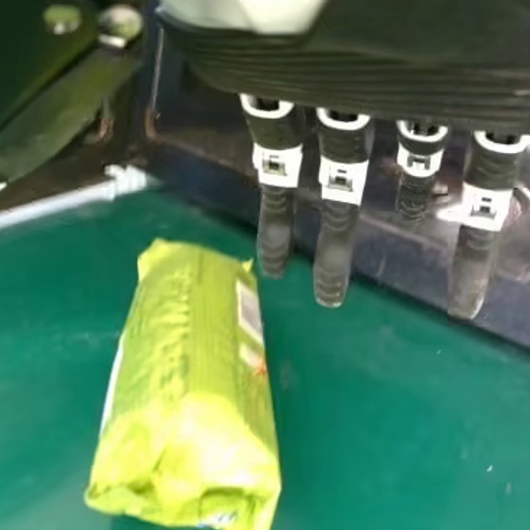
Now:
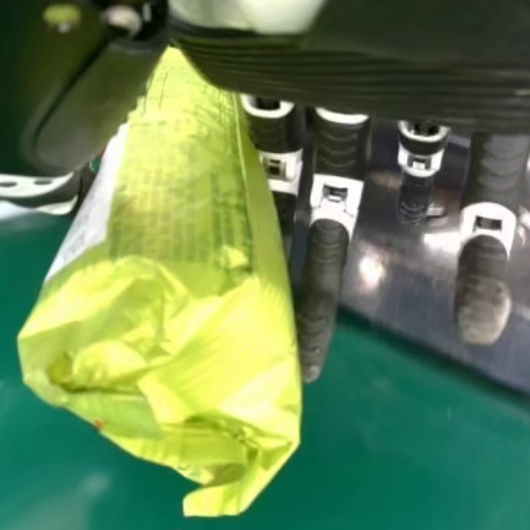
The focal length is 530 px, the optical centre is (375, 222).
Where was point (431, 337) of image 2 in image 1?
[425, 293]
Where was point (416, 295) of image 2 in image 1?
[414, 260]
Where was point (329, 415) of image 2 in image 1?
[345, 353]
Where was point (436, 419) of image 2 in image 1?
[429, 357]
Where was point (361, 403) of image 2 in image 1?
[370, 344]
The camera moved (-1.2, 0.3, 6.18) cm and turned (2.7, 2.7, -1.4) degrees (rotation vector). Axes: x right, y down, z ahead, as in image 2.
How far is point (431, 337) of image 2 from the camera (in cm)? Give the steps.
Same point in image 1: (425, 293)
Lens distortion: small
Without the rotation = (425, 293) rotated by (-2.7, -2.7, 1.4) degrees = (398, 319)
Disparity in x = 398 - 431 = -33 px
Pixels from centre = 398 - 375 = 23 px
Depth = (focal length * move right - pixels from centre * move ahead) / disparity = (530 * (-1.2) - 23 * 6.18) / (-33) = (-636 - 142.14) / (-33) = -778.14 / (-33) = 23.6 cm
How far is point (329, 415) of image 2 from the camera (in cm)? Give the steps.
Same point in image 1: (345, 353)
Lens distortion: too large to triangulate
Estimated depth: about 20.0 cm
